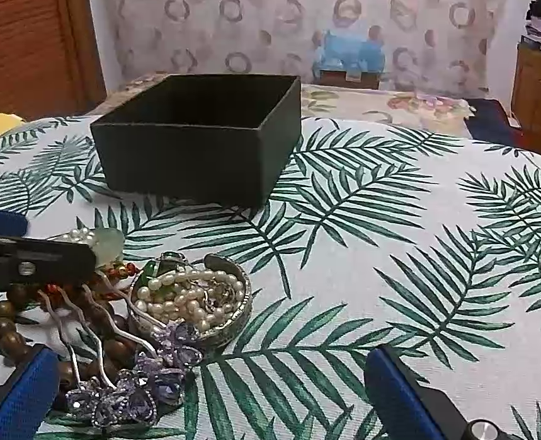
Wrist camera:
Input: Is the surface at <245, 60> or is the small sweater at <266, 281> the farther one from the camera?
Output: not found
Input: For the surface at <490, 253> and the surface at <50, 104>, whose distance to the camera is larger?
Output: the surface at <50, 104>
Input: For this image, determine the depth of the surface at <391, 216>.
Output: 0.249m
